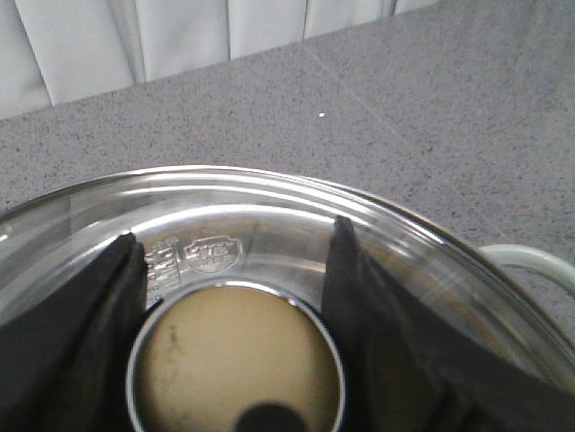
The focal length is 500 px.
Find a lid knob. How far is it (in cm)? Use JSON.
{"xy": [237, 371], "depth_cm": 9.3}
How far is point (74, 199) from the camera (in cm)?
18.1
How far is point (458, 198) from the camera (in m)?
0.400
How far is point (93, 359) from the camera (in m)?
0.083
